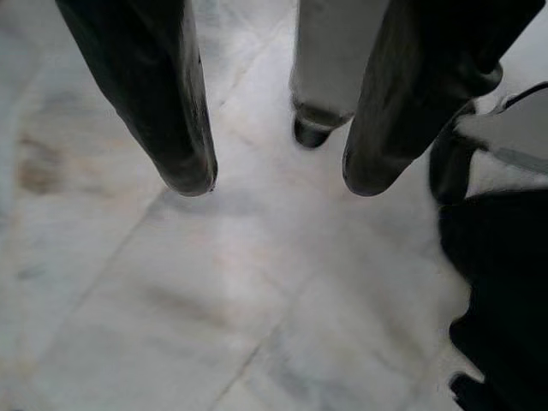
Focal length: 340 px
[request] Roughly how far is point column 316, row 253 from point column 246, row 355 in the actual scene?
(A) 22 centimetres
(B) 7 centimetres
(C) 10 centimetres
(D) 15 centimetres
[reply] A
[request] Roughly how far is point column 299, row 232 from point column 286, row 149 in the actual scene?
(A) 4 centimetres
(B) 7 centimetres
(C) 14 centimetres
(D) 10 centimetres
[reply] C
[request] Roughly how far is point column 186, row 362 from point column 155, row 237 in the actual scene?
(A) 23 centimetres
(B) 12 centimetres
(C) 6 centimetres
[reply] A
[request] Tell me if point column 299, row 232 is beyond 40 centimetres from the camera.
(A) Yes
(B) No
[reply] A
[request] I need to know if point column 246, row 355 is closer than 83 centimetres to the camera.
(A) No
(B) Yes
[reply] B
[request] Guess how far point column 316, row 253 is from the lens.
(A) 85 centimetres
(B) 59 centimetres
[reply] B
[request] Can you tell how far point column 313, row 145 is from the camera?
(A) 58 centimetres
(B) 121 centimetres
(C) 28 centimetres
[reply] A
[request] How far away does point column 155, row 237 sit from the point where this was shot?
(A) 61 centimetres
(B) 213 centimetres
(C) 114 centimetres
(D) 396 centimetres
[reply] A
